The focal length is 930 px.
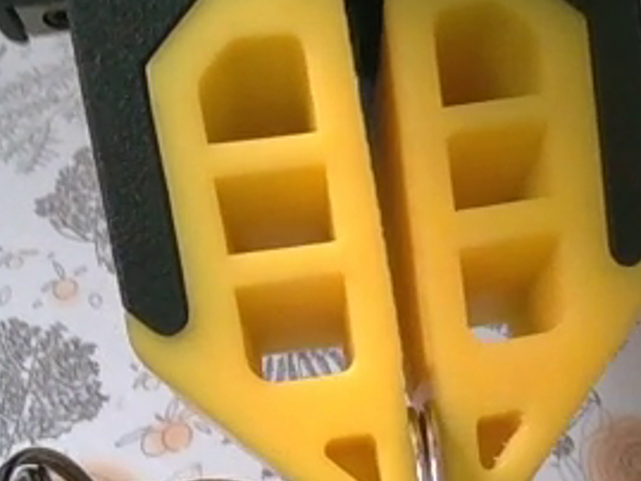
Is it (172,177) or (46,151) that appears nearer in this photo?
(172,177)

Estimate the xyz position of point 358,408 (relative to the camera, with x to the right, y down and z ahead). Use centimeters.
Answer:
(0.4, 1.7, 9.3)

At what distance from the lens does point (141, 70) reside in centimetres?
9.2

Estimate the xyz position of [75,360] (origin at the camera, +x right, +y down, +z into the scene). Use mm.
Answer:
(-90, 44, 357)

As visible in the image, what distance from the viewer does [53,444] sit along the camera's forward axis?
1.099 feet

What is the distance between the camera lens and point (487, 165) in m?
0.097

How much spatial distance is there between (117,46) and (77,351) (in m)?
0.283

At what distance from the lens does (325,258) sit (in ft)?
0.299

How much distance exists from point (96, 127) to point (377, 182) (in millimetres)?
34

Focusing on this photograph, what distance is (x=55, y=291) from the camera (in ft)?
1.235

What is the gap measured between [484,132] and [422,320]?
2.0 centimetres

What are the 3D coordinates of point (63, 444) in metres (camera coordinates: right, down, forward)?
(-0.088, 0.071, 0.335)

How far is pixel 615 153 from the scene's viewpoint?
9.3cm

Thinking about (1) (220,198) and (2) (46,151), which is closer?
(1) (220,198)

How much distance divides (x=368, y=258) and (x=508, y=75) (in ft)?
0.088

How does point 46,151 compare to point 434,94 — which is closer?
point 434,94

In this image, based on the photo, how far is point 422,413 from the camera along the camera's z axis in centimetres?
9.7

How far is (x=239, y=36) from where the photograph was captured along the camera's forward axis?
9.1cm

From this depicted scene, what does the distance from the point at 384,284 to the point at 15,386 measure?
28.7 cm

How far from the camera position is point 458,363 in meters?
0.093

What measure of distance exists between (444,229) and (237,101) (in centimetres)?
2.5
